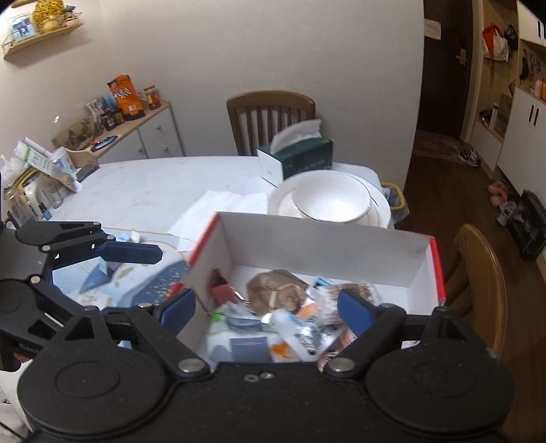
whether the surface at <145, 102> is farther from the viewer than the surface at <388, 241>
Yep.

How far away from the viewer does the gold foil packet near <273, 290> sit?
284 mm.

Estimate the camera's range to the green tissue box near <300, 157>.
489 mm.

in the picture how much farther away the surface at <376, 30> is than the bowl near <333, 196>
350 mm.

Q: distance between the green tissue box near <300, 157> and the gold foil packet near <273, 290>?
303 mm.

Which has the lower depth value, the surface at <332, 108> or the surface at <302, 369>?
The surface at <302, 369>.

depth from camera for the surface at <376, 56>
823 mm.

